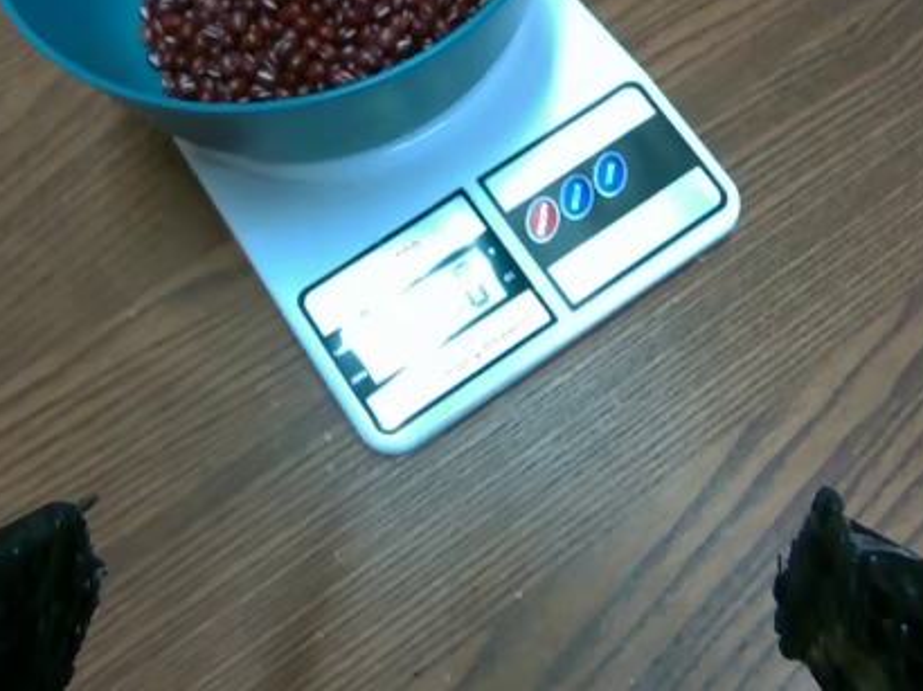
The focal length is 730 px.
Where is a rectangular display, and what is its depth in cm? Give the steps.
Pixel: (428, 307)
Edge pixels: (340, 368), (507, 252)
Apparent size = √((507 - 340)² + (368 - 252)²) = 203 px
Physical size ≈ 6.7 cm
Distance from the camera = focal length × physical size / apparent size = 730 × 6.7 / 203 = 24.1 cm
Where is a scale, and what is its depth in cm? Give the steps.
Pixel: (446, 248)
Edge pixels: (280, 306), (648, 75)
Apparent size = √((648 - 280)² + (306 - 75)²) = 434 px
Physical size ≈ 15.3 cm
Distance from the camera = focal length × physical size / apparent size = 730 × 15.3 / 434 = 25.7 cm
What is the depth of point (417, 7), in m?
0.23
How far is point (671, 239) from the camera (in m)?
0.25
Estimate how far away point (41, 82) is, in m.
0.30
